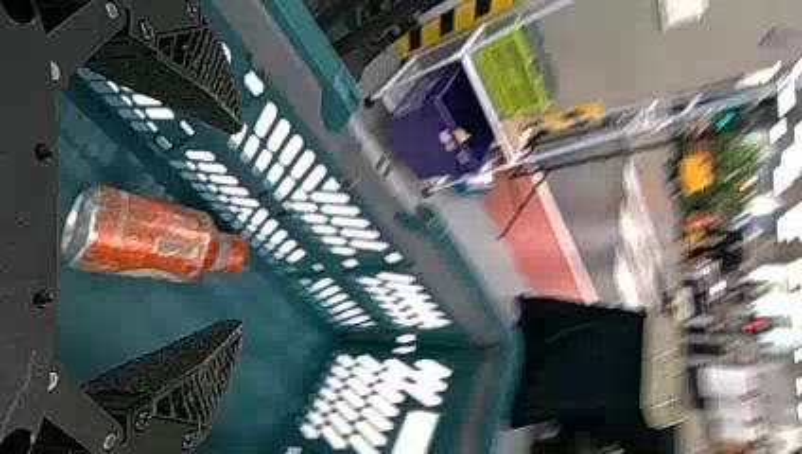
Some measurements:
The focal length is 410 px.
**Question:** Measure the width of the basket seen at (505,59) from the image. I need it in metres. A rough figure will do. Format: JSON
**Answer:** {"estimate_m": 0.20}

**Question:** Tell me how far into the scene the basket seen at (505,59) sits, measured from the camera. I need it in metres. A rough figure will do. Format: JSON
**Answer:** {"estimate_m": 1.59}

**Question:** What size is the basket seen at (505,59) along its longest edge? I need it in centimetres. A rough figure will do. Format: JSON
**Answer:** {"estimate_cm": 31}

